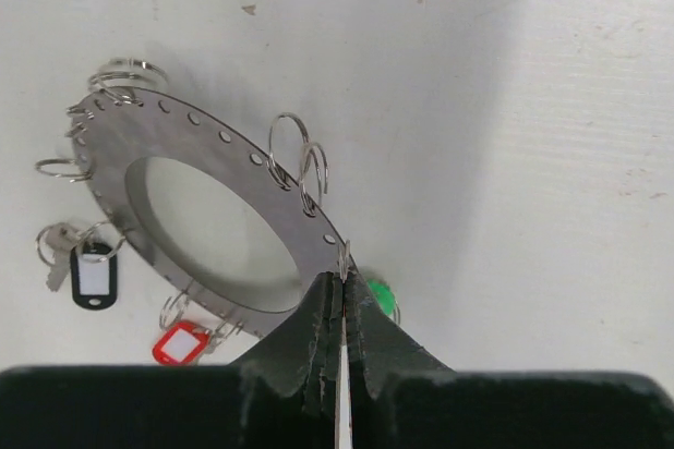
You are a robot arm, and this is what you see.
<question>Suppose the red-tagged key near 180,344 gets flicked horizontally so it crosses the whole picture before leaving. Does it go right or left?</question>
<answer>right</answer>
<question>If the picture stays fixed, which way must the frame move to put the red-tagged key near 180,344 in the centre, right or left?</question>
<answer>left</answer>
